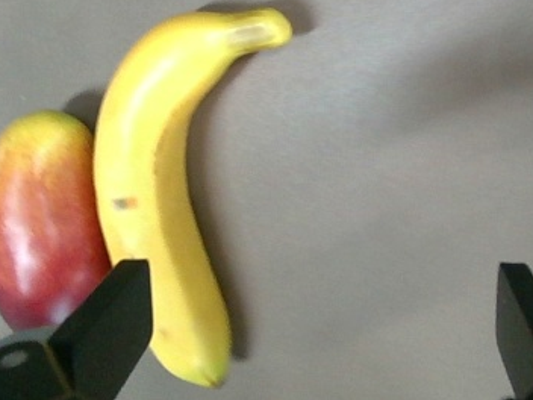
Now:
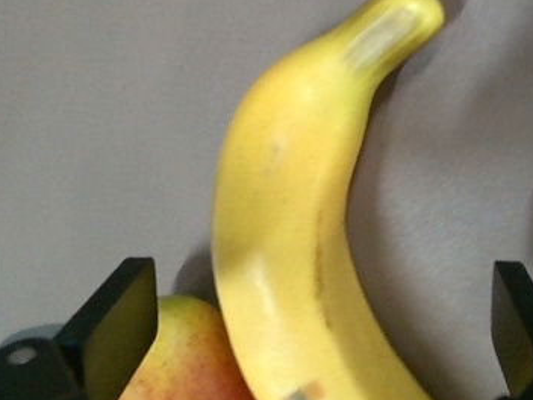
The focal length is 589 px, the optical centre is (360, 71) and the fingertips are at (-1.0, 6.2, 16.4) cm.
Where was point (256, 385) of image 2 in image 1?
[99, 186]
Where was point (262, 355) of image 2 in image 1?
[109, 172]
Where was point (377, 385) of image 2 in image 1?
[169, 213]
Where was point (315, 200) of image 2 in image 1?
[175, 104]
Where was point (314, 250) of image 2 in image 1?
[163, 130]
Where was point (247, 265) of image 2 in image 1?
[120, 121]
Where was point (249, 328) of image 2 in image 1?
[107, 155]
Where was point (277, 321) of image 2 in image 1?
[126, 159]
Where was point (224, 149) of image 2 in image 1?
[129, 55]
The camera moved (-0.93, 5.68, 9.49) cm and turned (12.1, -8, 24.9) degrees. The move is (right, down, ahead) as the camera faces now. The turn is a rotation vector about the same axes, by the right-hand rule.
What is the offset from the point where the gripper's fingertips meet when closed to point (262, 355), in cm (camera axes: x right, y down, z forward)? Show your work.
Same point in image 1: (109, 172)
Lens distortion: small
Corrected for the turn = (109, 172) rotated by (-12.1, 8, -24.9) degrees = (278, 381)
Disparity in y = 381 − 355 = 26 px
Pixels from centre = 381 − 71 = 310 px
Depth = (focal length × move down − pixels from centre × move ahead) ÷ disparity = (589 × 5.68 − 310 × 9.49) ÷ 26 = (3345.52 − 2941.9) ÷ 26 = 403.62 ÷ 26 = 15.5 cm
Right of the camera = (x − centre x) × depth ÷ focal length = (262 − 360) × 15.5 ÷ 589 = -2.6 cm
Down from the camera = (y − centre y) × depth ÷ focal length = (355 − 71) × 15.5 ÷ 589 = 7.5 cm
Offset = (right, down, depth) − fingertips = (-2.6, 7.5, 15.5) − (-1.0, 6.2, 16.4) = (-1.6, 1.3, -0.9) cm
Between the fingers? maybe
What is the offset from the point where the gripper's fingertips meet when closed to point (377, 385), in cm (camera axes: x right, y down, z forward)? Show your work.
Same point in image 1: (169, 213)
Lens distortion: small
Corrected for the turn = (169, 213) rotated by (-12.1, 8, -24.9) degrees = (350, 400)
Disparity in x = 350 − 377 = -27 px
Pixels from centre = 350 − 360 = -10 px
Depth = (focal length × move right − pixels from centre × move ahead) ÷ disparity = (589 × (-0.93) − (-10) × 9.49) ÷ (-27) = (-547.77 − (-94.9)) ÷ (-27) = -452.87 ÷ (-27) = 16.8 cm
Right of the camera = (x − centre x) × depth ÷ focal length = (377 − 360) × 16.8 ÷ 589 = 0.5 cm
Down from the camera = (y − centre y) × depth ÷ focal length = (385 − 71) × 16.8 ÷ 589 = 9.0 cm
Offset = (right, down, depth) − fingertips = (0.5, 9.0, 16.8) − (-1.0, 6.2, 16.4) = (1.5, 2.8, 0.4) cm
Between the fingers? no
